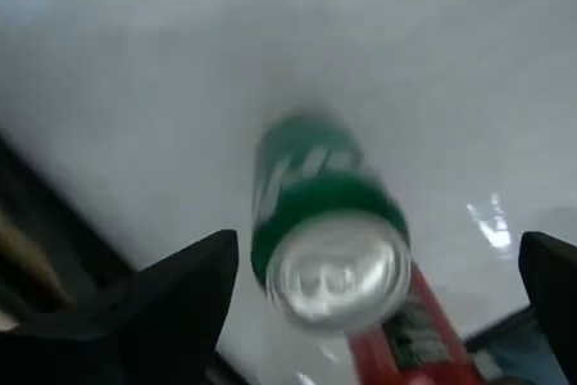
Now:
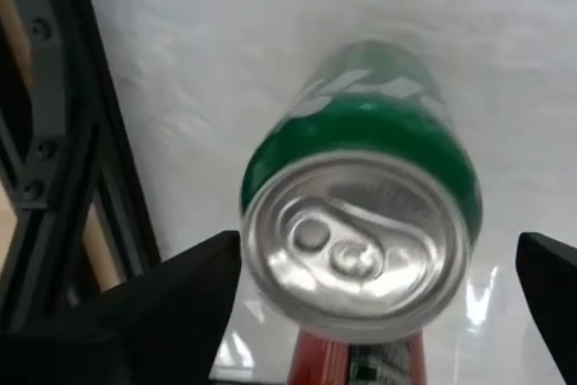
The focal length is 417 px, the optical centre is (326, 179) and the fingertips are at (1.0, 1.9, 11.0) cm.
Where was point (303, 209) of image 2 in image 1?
[297, 269]
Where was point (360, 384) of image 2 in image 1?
[404, 348]
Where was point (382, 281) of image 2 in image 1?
[363, 281]
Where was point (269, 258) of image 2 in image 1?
[295, 310]
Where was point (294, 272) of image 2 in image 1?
[312, 309]
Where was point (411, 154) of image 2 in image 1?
[340, 203]
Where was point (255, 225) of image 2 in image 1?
[276, 294]
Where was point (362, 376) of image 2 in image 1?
[401, 343]
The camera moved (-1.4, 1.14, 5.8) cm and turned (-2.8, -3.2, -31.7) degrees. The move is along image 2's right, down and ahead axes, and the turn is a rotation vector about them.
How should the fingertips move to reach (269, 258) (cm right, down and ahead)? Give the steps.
Match in image 1: (295, 310)
Lens distortion: small, but there's too little parallax to triangulate reliably
Depth ≈ 10.2 cm
Right of the camera = (x - centre x) · depth / focal length = (269 - 326) · 10.2 / 417 = -1.4 cm
Down from the camera = (y - centre y) · depth / focal length = (258 - 179) · 10.2 / 417 = 1.9 cm
Offset = (right, down, depth) - fingertips = (-1.4, 1.9, 10.2) - (1.0, 1.9, 11.0) = (-2.4, 0.0, -0.8) cm
Would the fingertips close on that exact spot? maybe
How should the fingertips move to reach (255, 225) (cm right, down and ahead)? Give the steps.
Match in image 1: (276, 294)
Lens distortion: small, but there's too little parallax to triangulate reliably
Depth ≈ 10.0 cm
Right of the camera = (x - centre x) · depth / focal length = (255 - 326) · 10.0 / 417 = -1.7 cm
Down from the camera = (y - centre y) · depth / focal length = (225 - 179) · 10.0 / 417 = 1.1 cm
Offset = (right, down, depth) - fingertips = (-1.7, 1.1, 10.0) - (1.0, 1.9, 11.0) = (-2.7, -0.8, -1.0) cm
Would the fingertips close on that exact spot? maybe
